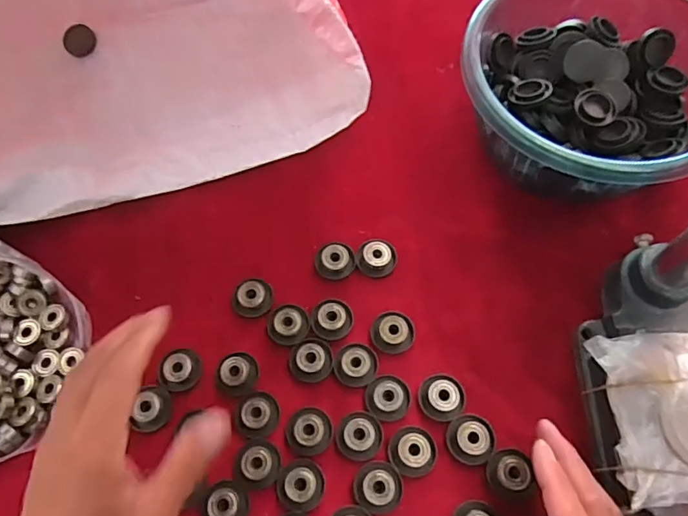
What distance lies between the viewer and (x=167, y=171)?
450 millimetres

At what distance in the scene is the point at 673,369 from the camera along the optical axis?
0.350 metres

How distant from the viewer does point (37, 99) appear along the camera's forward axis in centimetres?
50.1

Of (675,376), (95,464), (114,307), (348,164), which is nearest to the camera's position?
(95,464)

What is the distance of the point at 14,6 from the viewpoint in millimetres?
582

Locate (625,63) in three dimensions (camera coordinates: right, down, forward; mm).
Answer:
(241, -167, 444)

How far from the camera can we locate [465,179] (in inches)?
17.42

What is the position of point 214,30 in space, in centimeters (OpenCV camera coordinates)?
(-13.6, -23.9, 53.7)

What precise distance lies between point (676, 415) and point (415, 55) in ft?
1.315

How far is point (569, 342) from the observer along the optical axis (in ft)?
1.277

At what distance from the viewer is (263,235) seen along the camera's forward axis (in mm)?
447

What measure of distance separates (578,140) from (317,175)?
0.224 m

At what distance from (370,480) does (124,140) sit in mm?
362

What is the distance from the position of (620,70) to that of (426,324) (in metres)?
0.274

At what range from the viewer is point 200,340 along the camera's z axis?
0.403 m

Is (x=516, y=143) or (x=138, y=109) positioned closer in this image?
(x=516, y=143)

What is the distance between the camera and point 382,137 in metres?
0.470

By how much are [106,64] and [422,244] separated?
0.374 m

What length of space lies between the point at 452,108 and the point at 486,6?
0.293 ft

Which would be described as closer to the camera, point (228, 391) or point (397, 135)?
point (228, 391)

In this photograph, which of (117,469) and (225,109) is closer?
(117,469)

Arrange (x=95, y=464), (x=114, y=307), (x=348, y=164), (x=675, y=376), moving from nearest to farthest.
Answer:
(x=95, y=464) → (x=675, y=376) → (x=114, y=307) → (x=348, y=164)

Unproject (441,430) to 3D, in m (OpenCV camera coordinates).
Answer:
(0.069, 0.123, 0.366)
